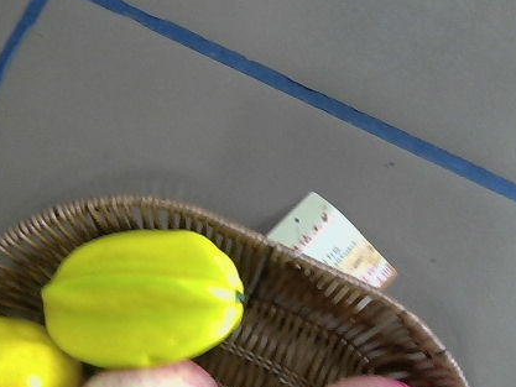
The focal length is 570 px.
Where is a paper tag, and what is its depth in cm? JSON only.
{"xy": [314, 229], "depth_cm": 34.0}
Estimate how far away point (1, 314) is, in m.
0.321
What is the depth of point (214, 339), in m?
0.274
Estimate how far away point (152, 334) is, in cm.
27.0
